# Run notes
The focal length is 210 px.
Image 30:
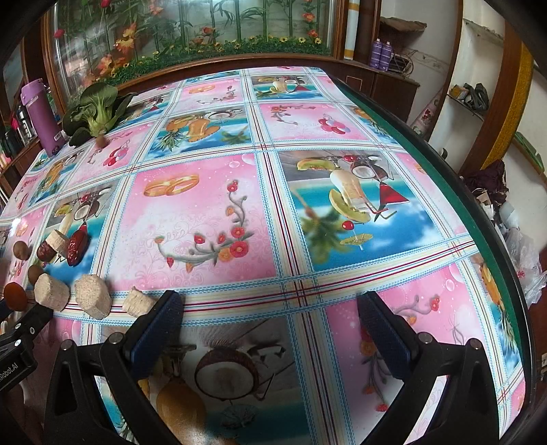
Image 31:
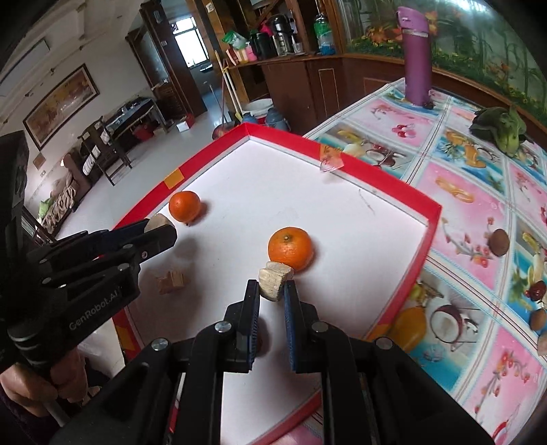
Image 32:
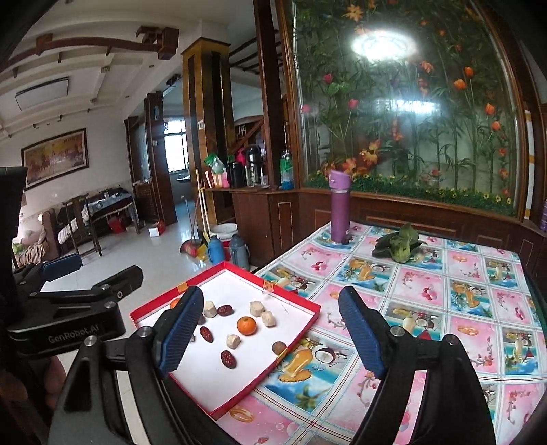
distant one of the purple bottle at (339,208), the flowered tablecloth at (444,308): The purple bottle.
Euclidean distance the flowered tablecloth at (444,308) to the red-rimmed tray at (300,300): 31.0 cm.
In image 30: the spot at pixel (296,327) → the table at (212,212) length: 9.7 cm.
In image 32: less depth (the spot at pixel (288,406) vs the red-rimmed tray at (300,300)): The spot at pixel (288,406).
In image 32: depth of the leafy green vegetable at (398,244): 46.9 cm.
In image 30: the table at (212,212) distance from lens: 15.0 cm.
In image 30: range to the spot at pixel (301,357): 9.3 cm.
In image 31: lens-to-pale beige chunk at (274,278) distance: 11.5 cm.
